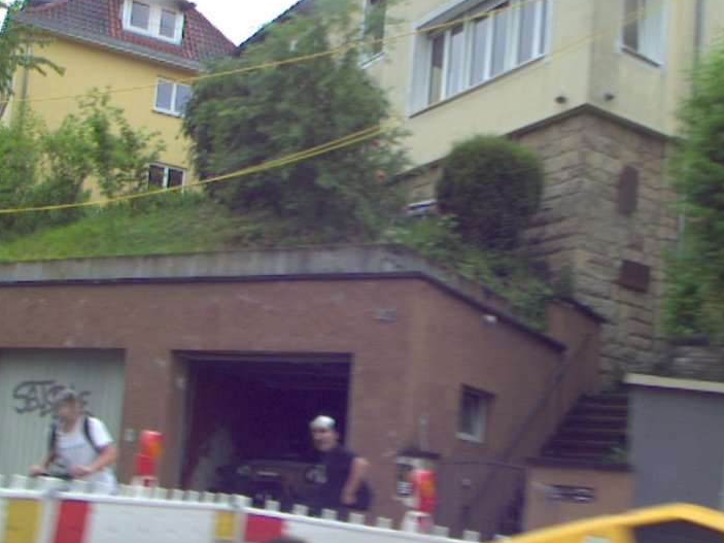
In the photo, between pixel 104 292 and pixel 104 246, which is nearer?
pixel 104 292

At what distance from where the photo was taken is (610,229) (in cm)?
1548

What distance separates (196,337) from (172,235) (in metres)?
3.04

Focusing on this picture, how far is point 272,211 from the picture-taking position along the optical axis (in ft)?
45.2

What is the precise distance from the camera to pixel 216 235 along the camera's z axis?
1325 centimetres

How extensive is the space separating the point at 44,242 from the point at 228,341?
5.34 m

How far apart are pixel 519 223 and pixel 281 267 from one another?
4.85 m

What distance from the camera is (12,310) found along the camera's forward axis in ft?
40.4

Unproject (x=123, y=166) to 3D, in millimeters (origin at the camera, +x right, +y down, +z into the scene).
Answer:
(-3795, -1564, 16393)

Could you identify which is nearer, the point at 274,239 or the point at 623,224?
the point at 274,239

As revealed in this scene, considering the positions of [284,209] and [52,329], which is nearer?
[52,329]

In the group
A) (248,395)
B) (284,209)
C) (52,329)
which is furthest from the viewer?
(284,209)

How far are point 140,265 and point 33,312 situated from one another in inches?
55.9

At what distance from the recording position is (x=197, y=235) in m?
13.4

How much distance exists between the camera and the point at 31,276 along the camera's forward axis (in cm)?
1302

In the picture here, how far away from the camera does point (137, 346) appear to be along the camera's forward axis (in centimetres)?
1134

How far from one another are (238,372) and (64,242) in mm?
3941

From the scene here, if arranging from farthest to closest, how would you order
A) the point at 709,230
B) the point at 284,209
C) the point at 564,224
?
the point at 564,224 → the point at 284,209 → the point at 709,230

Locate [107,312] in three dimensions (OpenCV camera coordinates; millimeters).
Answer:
(-2927, 465, 11677)

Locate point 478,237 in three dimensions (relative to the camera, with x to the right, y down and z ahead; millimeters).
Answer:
(1652, -446, 14806)

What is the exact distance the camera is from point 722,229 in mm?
10580

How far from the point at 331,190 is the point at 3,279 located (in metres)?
4.53

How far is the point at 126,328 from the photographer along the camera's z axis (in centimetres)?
1148
